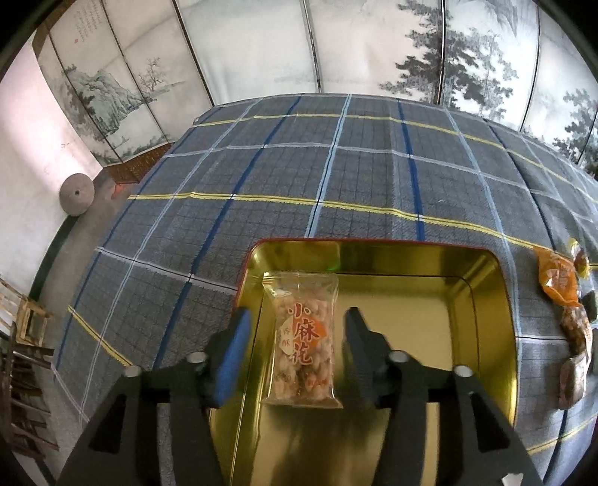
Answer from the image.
The spot at x=397, y=184: less than 10cm from camera?
A) No
B) Yes
A
Estimate how far the spot at x=195, y=89 lies from the spot at x=397, y=184 in the physical scene.
A) 107.9cm
B) 224.1cm
A
Which sits further from the lens, the spot at x=483, y=310 or the spot at x=154, y=132?
A) the spot at x=483, y=310
B) the spot at x=154, y=132
B
